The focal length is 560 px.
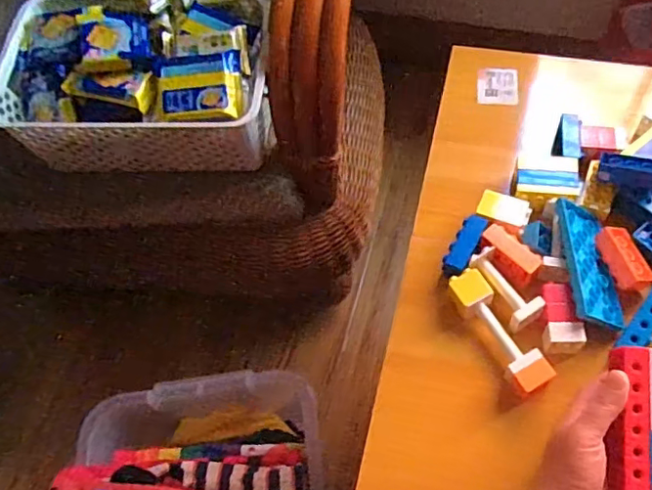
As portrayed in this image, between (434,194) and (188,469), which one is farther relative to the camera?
(188,469)

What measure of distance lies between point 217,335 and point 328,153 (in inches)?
14.10

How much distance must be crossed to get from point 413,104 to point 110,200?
676 millimetres

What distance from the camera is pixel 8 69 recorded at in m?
0.729

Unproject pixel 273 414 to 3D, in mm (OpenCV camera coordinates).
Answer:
(-78, 275, 925)

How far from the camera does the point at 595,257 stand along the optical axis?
20.61 inches

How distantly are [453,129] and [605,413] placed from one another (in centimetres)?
37.5

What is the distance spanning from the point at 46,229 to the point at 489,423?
2.890ft

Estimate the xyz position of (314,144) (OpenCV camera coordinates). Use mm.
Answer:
(-9, -130, 749)

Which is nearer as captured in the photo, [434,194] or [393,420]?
[393,420]

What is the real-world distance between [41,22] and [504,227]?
61.6 cm

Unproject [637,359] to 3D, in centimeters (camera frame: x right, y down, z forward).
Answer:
(24.8, 9.1, 41.0)

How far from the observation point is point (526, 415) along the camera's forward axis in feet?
1.617

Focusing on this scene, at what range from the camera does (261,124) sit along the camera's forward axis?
713mm

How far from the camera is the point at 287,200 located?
81.2 centimetres

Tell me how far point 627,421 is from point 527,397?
0.090 m

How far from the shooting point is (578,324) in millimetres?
483

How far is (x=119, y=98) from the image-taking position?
2.260 ft

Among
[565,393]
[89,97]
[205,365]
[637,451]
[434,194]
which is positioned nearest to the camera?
[637,451]

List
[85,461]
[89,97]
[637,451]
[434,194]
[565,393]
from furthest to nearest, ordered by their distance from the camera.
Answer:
1. [85,461]
2. [89,97]
3. [434,194]
4. [565,393]
5. [637,451]

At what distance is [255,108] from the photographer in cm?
67.4

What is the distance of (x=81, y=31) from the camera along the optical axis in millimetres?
704
